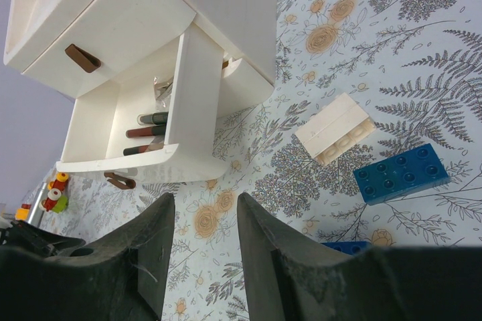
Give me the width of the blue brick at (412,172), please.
Approximately 3.4 cm.
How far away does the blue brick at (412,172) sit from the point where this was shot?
Estimated at 23.6 cm.
